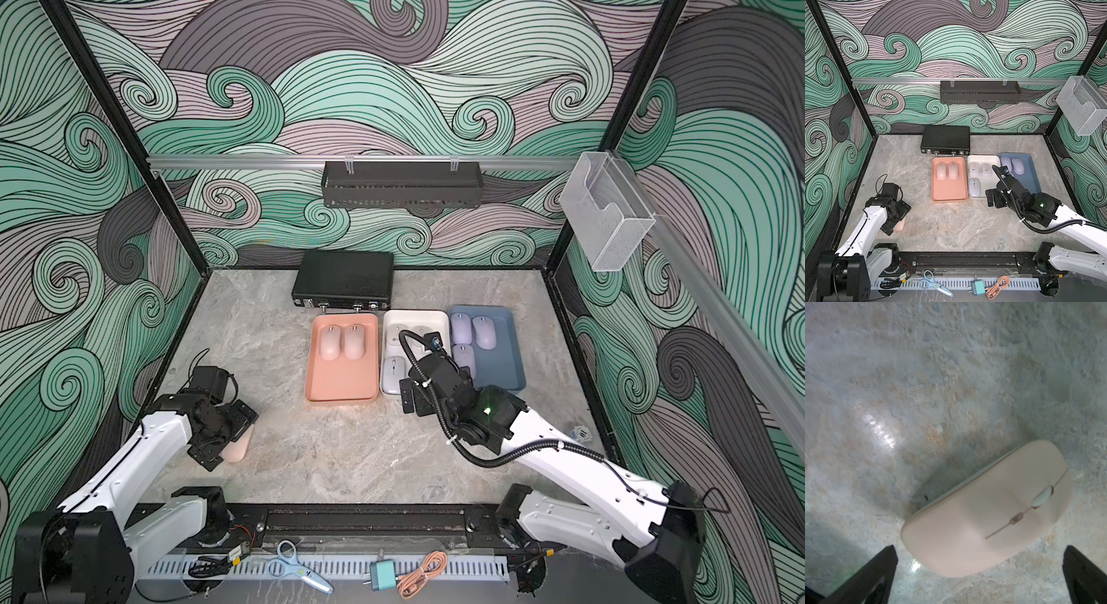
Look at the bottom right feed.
the pastel pink oval wireless mouse at pixel column 989, row 511 forward distance from tips along the tool axis = 9 millimetres
sideways offset of the pastel pink oval wireless mouse at pixel column 989, row 511 from fingertips = 6 millimetres right
Fingers up or down in cam image for the pastel pink oval wireless mouse at pixel column 989, row 511 = up
